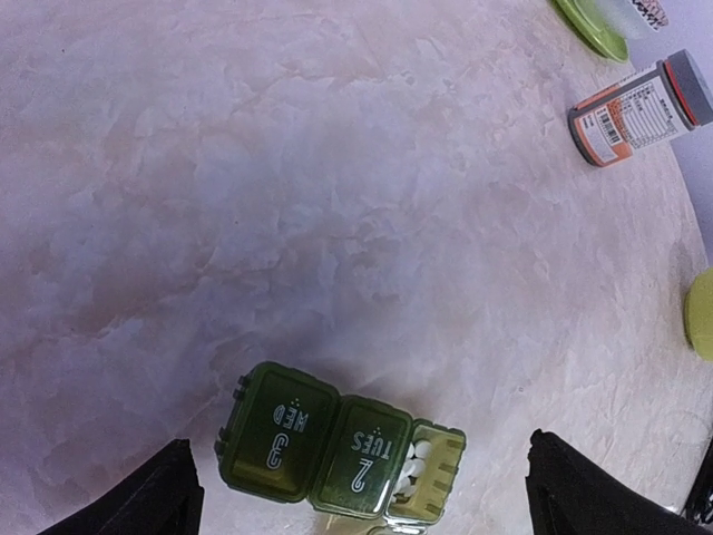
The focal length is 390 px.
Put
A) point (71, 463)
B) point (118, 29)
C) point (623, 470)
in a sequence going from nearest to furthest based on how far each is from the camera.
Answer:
point (71, 463), point (118, 29), point (623, 470)

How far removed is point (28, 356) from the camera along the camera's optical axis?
9.8 cm

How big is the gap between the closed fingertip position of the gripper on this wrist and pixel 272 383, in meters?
0.035

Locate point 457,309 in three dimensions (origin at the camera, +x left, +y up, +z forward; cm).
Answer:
(-4.5, -1.9, 17.4)

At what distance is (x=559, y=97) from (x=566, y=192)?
0.086 meters

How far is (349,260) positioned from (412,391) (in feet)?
0.199

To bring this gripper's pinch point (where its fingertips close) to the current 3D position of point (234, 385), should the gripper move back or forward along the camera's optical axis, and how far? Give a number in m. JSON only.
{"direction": "forward", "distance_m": 0.034}

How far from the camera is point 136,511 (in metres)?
0.062

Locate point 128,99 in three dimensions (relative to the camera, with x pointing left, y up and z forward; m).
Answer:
(0.089, 0.066, 0.126)

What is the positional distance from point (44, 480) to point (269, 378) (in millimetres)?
94

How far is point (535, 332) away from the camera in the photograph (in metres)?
0.196

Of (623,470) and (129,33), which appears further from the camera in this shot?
(623,470)

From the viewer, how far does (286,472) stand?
0.106 meters

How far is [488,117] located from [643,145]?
12.2cm

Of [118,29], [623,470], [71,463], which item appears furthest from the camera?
[623,470]

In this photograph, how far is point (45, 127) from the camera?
0.359ft

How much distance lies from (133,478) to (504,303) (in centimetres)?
17.4

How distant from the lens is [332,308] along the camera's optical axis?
14.9 centimetres

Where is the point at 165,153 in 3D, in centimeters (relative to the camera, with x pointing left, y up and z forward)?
(7.1, 4.3, 13.0)

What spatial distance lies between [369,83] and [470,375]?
0.146m

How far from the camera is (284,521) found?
0.125 metres

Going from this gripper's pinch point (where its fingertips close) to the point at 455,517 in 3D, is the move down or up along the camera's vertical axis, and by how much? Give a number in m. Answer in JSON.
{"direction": "down", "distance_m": 0.066}

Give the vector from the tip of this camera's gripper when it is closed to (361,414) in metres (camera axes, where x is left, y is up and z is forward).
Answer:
(0.000, 0.004, 0.026)

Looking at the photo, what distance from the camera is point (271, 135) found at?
15.0cm

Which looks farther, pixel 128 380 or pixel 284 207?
pixel 284 207

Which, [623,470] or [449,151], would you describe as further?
[623,470]

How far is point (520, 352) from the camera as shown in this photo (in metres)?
0.188
